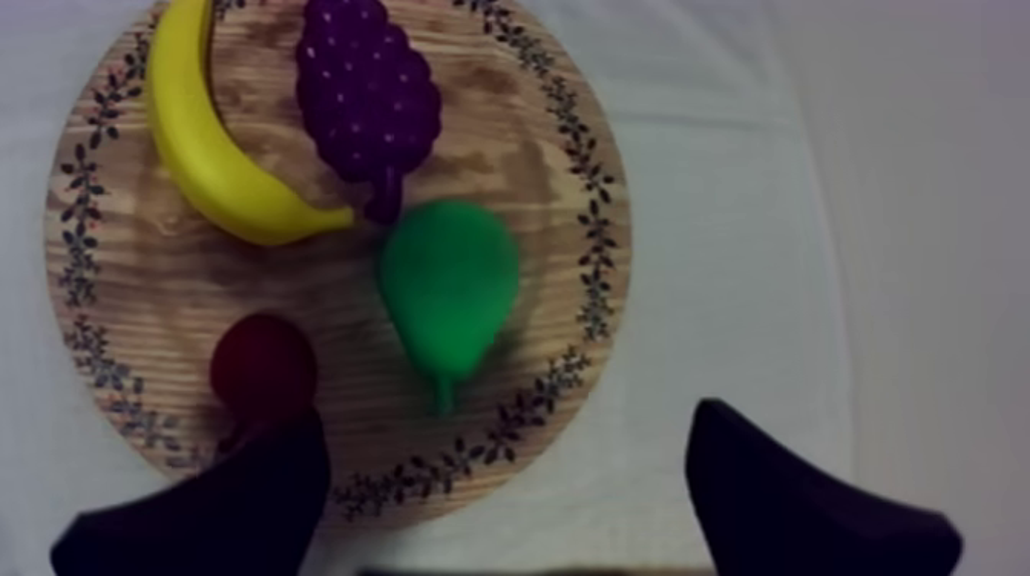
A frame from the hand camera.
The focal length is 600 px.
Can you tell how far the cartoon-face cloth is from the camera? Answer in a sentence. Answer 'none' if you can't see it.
none
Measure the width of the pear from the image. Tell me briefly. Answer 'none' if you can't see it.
roughly 6.0cm
